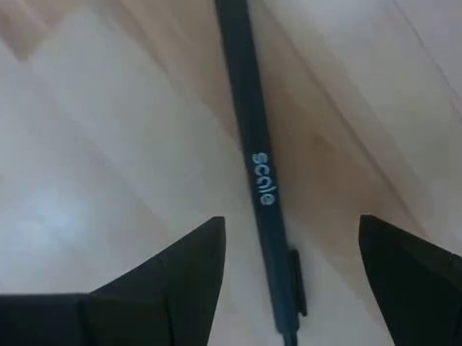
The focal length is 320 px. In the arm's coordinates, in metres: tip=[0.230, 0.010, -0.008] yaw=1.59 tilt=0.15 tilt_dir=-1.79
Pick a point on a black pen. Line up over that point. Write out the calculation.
Black pen: pixel (259, 180)
Going straight down, the gripper lands at: (293, 217)
Error right in the picture ≈ -0.012 m
Error up in the picture ≈ 0.015 m
Picture right, in the arm's axes = (cos(yaw), sin(yaw)) = (cos(1.59), sin(1.59)) = (-0.019, 1.000)
Picture up, in the arm's axes = (-sin(yaw), cos(yaw)) = (-1.000, -0.019)
Move = error right × picture right + error up × picture up = -0.012 × (-0.019, 1.000) + 0.015 × (-1.000, -0.019) = (-0.015, -0.012) m
New position = tip + move = (0.230, 0.010) + (-0.015, -0.012) = (0.215, -0.002) m
Length of the move = √((-0.015)² + (-0.012)²) = 0.019 m
Lined up before moving (within 0.02 m)? 0.019 < 0.02, so yes
